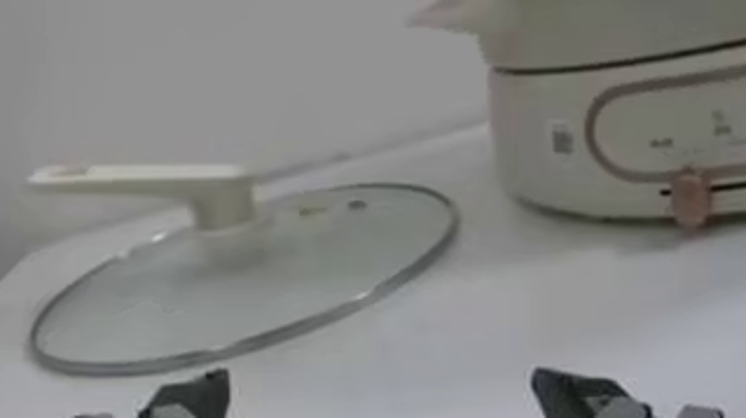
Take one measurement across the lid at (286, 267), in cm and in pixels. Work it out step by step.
True size ≈ 27.1 cm
Opposite edges: (33, 348), (454, 215)
Size in pixels = √((454 - 33)² + (348 - 215)²) = 442 px
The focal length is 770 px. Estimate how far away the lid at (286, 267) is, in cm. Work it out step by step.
Distance from the camera = focal length × true size / size in pixels = 770 × 27.1 / 442 = 47.2 cm
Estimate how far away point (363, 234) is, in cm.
49.0
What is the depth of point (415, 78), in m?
0.758
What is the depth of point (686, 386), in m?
0.266
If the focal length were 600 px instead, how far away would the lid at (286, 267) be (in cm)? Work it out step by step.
Distance from the camera = focal length × true size / size in pixels = 600 × 27.1 / 442 = 36.8 cm
